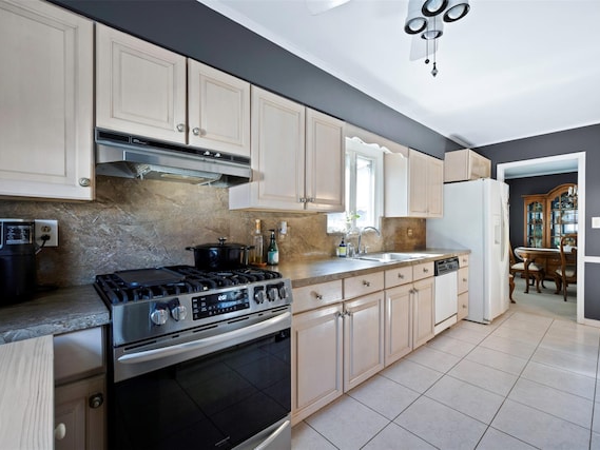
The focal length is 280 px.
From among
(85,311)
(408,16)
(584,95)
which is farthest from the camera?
(584,95)

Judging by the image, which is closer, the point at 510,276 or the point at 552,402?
the point at 552,402

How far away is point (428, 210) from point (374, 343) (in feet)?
6.65

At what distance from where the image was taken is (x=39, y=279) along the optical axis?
133cm

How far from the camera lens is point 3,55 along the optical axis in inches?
41.3

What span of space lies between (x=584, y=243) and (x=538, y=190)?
404 cm

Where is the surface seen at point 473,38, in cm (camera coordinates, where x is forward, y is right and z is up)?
(196, 122, 131)

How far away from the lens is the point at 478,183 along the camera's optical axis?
3.44 meters

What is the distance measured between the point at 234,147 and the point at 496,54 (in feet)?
6.98

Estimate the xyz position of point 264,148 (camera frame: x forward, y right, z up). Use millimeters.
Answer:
(1802, -233, 496)

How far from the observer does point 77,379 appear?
0.97m

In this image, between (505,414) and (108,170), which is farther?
(505,414)

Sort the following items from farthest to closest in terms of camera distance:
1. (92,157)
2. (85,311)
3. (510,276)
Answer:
(510,276)
(92,157)
(85,311)

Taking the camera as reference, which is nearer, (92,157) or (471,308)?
(92,157)

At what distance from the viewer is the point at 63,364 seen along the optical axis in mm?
933

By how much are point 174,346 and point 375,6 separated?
2.11m

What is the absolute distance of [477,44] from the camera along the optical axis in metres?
2.03

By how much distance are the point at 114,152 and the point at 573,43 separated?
309cm

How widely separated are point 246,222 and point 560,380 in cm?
270

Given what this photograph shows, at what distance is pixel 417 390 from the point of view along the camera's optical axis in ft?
6.68

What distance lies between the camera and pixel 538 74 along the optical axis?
2.45 m

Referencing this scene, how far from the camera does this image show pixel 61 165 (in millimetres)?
1164

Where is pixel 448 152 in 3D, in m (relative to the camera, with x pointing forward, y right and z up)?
(3.95, 2.09, 1.02)
